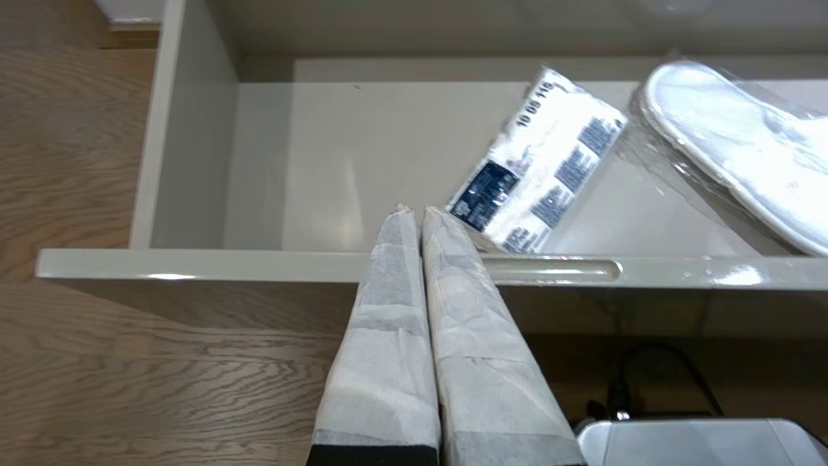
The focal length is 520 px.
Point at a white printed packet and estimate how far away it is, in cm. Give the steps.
Pixel: (537, 169)
Edge pixels: (498, 136), (578, 192)
Apparent span = sqrt((578 - 498)^2 + (192 - 136)^2) = 98 px
Actual span ≈ 9.2 cm
Depth = focal length * actual span / apparent span = 520 * 9.2 / 98 = 48.8 cm
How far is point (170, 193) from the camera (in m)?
0.391
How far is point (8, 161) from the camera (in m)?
0.990
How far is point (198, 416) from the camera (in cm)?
83.4
